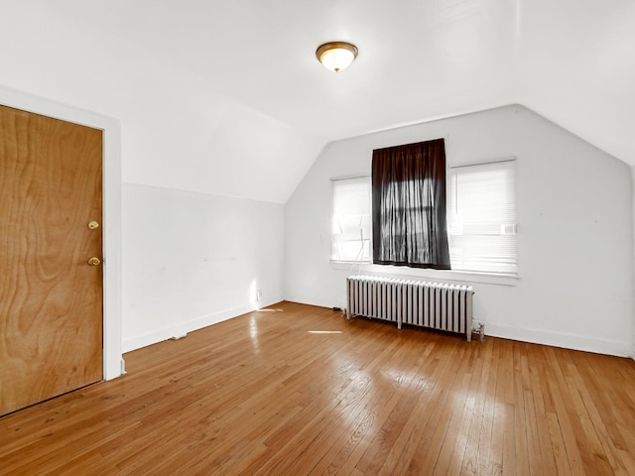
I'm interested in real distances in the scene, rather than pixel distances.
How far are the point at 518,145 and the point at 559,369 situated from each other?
242 cm

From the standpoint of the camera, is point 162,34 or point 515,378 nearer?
point 162,34

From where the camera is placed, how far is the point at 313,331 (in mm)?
3744

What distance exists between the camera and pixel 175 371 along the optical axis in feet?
8.80

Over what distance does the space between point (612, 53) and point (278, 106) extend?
9.05ft

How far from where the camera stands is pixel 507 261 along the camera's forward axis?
351 centimetres

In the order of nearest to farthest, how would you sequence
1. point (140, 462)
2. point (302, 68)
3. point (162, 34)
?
point (140, 462), point (162, 34), point (302, 68)

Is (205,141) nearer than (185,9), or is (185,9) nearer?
(185,9)

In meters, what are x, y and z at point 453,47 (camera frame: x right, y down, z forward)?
(1.04, -1.45, 2.21)

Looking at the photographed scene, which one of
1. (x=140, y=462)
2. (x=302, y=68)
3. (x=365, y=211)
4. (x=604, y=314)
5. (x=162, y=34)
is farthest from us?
(x=365, y=211)

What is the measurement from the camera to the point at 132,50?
85.7 inches

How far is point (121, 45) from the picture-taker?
2113 mm

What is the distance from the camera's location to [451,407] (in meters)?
2.13

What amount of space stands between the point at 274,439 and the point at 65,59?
2944 millimetres

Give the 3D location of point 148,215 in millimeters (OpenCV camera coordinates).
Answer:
(-1919, -253, 3297)

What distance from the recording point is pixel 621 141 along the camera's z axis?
262 centimetres

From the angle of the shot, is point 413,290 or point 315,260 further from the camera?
point 315,260

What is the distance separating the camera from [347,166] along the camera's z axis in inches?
183

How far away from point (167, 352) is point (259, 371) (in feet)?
3.75

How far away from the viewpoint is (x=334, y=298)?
189 inches

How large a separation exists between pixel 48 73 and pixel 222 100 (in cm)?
137

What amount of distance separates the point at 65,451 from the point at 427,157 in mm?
4343

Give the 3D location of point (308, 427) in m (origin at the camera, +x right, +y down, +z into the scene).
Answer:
(-0.06, 1.24, 1.90)
